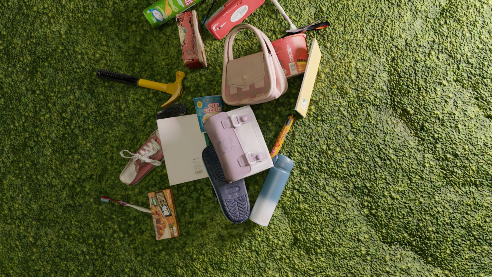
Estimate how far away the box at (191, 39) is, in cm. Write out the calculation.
Opposite edges: (186, 11), (195, 68)
Physical span parallel to the image plane ≈ 18.3 cm
Span in pixels = √((195 - 186)² + (68 - 11)²) = 58 px
Focal length ≈ 350 px
Depth = focal length × physical span / span in pixels = 350 × 18.3 / 58 = 110.4 cm
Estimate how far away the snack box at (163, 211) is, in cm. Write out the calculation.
Opposite edges: (159, 190), (168, 238)
Physical span parallel to the image plane ≈ 15.6 cm
Span in pixels = √((168 - 159)² + (238 - 190)²) = 49 px
Depth = focal length × physical span / span in pixels = 350 × 15.6 / 49 = 111.4 cm
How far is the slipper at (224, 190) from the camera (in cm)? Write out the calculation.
Opposite edges: (211, 145), (238, 223)
Physical span parallel to the image plane ≈ 25.1 cm
Span in pixels = √((238 - 211)² + (223 - 145)²) = 83 px
Depth = focal length × physical span / span in pixels = 350 × 25.1 / 83 = 105.8 cm
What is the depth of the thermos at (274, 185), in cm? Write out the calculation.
Opposite edges: (286, 156), (256, 223)
Physical span parallel to the image plane ≈ 22.4 cm
Span in pixels = √((286 - 256)² + (223 - 156)²) = 73 px
Depth = focal length × physical span / span in pixels = 350 × 22.4 / 73 = 107.4 cm
